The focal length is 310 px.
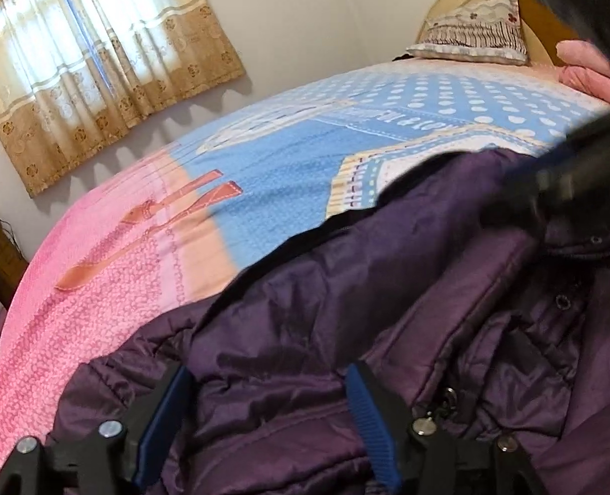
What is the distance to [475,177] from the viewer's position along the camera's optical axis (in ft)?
0.527

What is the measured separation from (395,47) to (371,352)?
6.861 feet

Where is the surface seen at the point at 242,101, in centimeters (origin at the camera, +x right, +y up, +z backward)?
(-33.8, 87.1, -164.8)

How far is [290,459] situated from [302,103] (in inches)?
31.26

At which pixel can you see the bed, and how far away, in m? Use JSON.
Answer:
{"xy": [284, 150], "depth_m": 0.452}

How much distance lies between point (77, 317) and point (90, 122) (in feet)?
5.065

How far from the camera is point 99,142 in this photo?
4.338 feet

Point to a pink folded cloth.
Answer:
(588, 74)

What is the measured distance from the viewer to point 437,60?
99.9 centimetres

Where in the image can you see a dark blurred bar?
[574,175]

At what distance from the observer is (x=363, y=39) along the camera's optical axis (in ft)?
5.782

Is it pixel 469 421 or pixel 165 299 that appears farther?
pixel 165 299

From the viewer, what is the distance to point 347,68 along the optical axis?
181.8 cm

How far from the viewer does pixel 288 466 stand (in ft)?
0.285

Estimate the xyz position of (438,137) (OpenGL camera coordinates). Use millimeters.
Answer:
(174, 146, -357)

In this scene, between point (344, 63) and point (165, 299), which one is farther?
point (344, 63)

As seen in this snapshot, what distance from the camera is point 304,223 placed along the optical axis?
26.9cm

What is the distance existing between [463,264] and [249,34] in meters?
1.882

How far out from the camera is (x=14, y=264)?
117.3 cm
